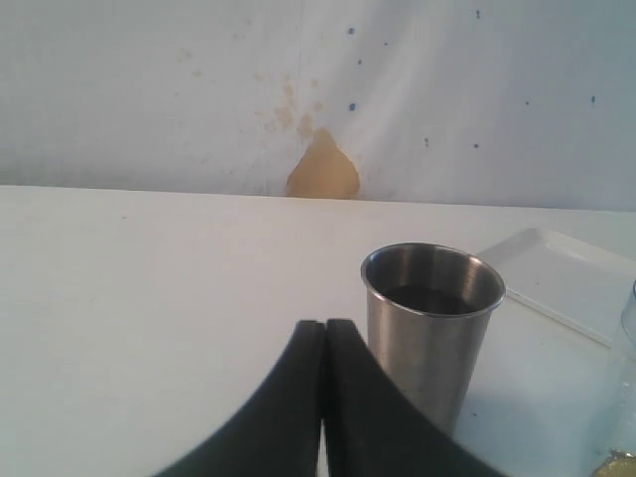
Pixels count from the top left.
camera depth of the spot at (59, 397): 35.8 cm
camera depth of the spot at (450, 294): 34.1 cm
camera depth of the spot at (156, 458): 31.4 cm
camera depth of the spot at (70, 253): 54.7 cm
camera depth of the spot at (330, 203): 72.6 cm
